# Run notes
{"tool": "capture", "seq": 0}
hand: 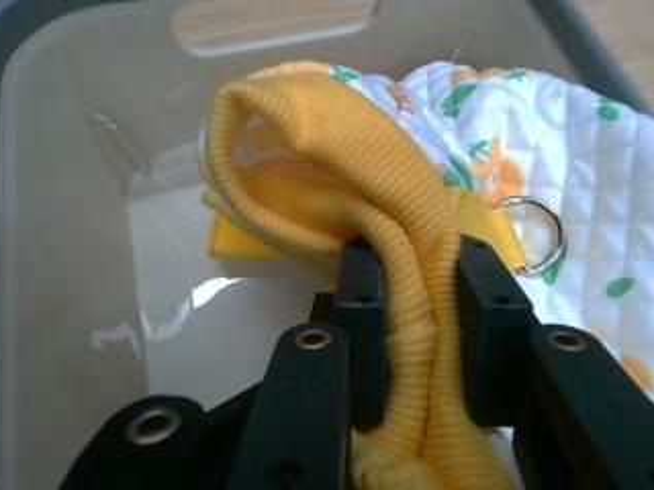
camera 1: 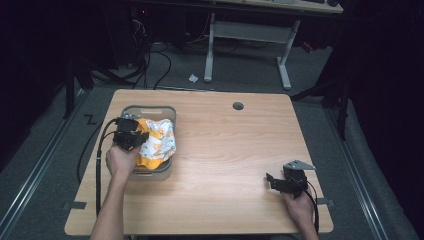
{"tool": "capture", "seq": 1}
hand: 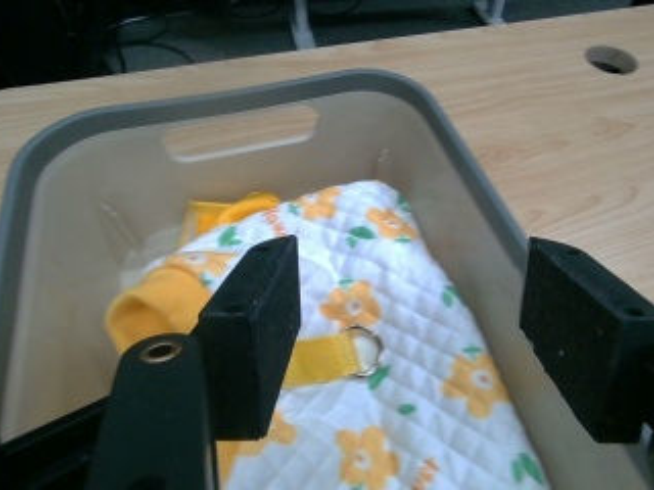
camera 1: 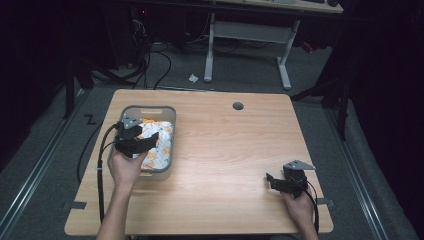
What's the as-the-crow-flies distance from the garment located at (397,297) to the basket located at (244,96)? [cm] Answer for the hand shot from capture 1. 13 cm.
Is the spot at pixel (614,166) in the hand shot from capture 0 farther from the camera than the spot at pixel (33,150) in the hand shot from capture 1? No.
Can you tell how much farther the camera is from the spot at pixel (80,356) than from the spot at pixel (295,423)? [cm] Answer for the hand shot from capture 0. 10 cm.
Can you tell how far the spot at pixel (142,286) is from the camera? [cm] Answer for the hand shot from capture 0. 20 cm.
